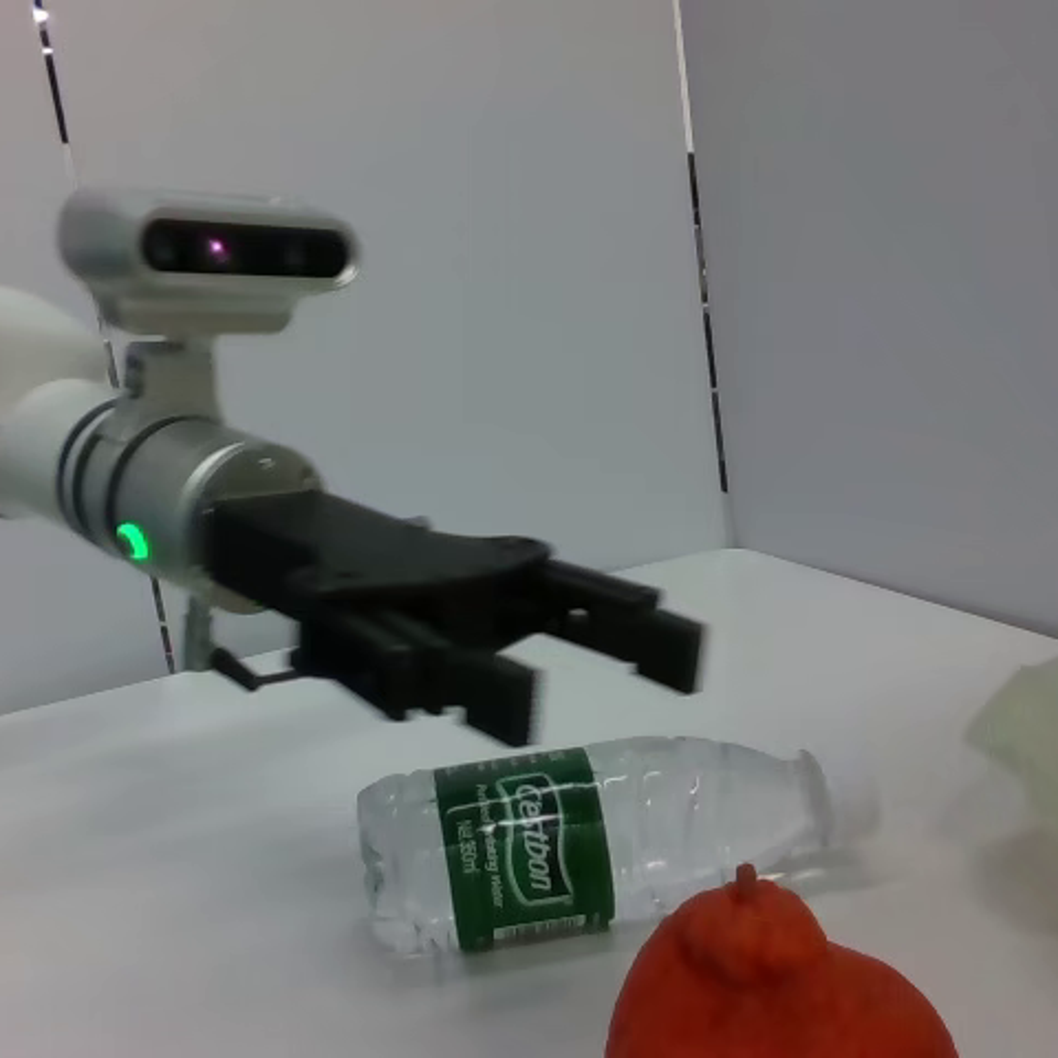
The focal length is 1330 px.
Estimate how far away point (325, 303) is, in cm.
86.5
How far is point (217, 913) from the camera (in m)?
0.519
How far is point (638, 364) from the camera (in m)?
0.926
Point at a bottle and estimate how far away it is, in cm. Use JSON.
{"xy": [532, 847], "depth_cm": 44.2}
